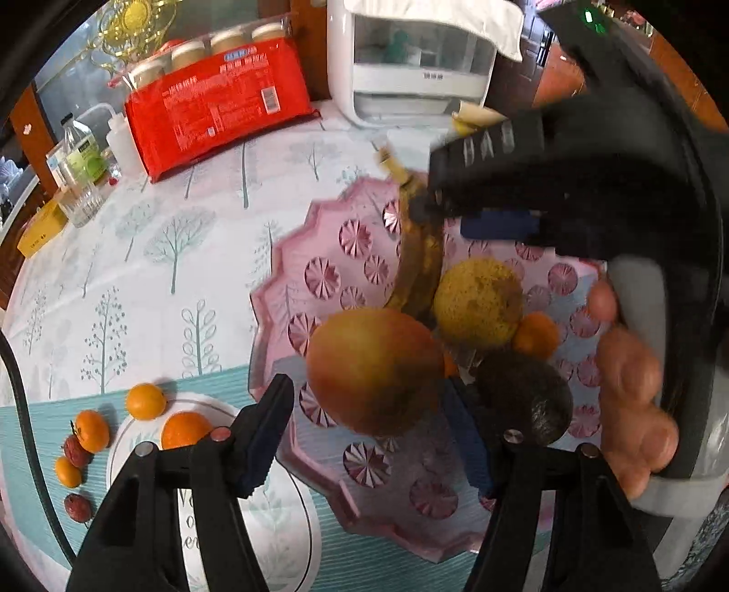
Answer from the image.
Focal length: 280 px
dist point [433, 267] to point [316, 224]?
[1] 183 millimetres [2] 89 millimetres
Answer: 2
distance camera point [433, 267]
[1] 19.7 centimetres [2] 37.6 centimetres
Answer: 1
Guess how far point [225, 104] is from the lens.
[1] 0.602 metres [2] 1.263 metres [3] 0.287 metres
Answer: 3
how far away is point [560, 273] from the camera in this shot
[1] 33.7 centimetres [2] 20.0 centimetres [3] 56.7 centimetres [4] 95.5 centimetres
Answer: 2
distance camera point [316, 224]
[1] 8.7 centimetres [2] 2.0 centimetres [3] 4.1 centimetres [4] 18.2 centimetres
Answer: 4
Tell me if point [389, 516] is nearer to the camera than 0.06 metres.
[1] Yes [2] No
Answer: 2
